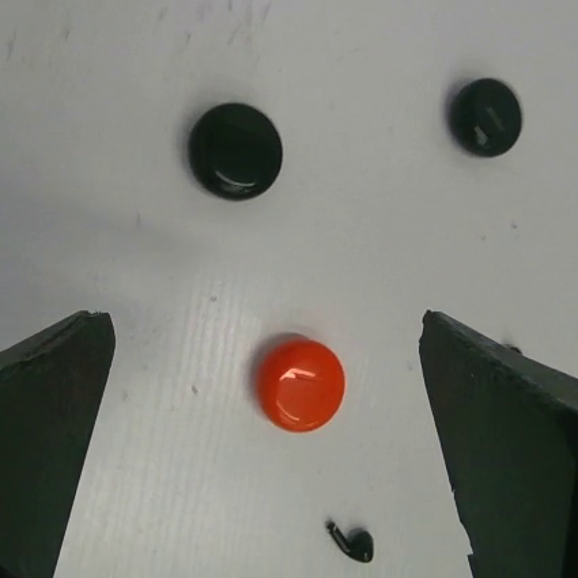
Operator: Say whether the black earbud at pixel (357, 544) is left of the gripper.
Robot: No.
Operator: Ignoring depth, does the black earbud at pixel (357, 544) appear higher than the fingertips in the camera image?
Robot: No.
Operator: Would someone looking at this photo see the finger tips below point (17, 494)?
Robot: No.
